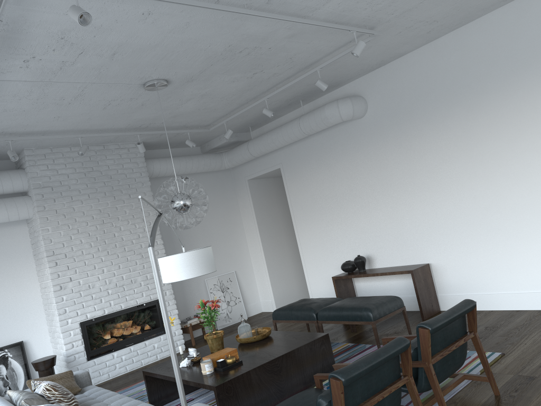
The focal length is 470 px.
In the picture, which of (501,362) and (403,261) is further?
(403,261)

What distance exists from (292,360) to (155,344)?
3266mm

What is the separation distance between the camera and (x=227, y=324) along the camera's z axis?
811 centimetres

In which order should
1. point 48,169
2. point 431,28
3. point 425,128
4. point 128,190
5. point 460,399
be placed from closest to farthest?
point 460,399, point 431,28, point 425,128, point 48,169, point 128,190

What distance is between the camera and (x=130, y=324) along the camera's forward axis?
6572 millimetres

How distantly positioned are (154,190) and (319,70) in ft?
12.3

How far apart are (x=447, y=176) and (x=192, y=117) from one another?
135 inches

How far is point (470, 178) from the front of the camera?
5.42m

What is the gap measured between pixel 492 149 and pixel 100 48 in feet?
13.6

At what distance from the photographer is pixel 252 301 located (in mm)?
8659

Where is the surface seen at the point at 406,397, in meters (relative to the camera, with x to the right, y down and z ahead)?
(1.04, 1.48, 3.58)

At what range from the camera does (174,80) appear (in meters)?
4.89

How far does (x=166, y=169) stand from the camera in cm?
750

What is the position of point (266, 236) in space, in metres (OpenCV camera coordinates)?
(-0.08, 0.62, 8.62)

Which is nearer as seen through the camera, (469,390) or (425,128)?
(469,390)

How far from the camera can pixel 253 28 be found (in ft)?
13.4

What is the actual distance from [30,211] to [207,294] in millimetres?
3180

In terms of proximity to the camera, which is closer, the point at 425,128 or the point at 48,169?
the point at 425,128

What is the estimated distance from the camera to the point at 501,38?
4.96 meters

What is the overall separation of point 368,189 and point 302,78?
1.89m

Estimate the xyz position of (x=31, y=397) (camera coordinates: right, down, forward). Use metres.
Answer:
(-1.75, 1.42, 3.43)

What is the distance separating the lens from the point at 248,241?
8.80 meters

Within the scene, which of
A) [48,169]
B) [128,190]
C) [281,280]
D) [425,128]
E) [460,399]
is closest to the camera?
[460,399]
